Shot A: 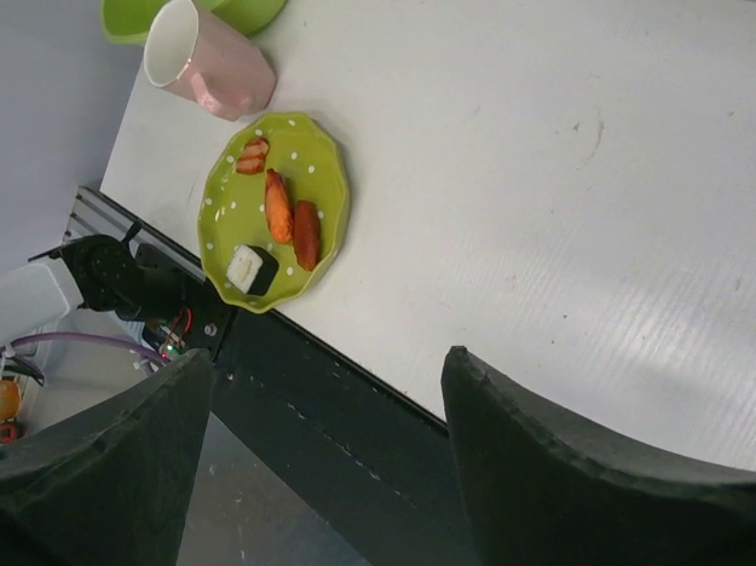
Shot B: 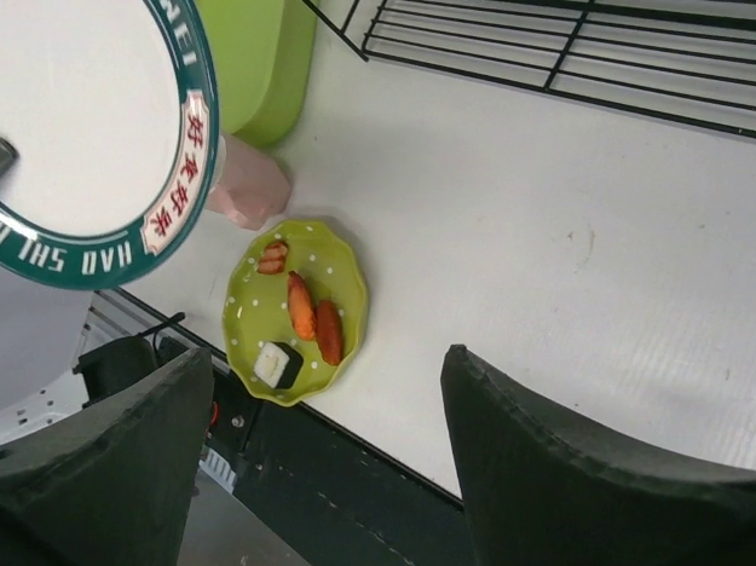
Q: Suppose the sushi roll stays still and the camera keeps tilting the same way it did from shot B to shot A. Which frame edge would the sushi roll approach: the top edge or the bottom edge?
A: the top edge
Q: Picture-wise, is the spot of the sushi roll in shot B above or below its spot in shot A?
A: below
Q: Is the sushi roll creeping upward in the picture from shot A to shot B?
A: no
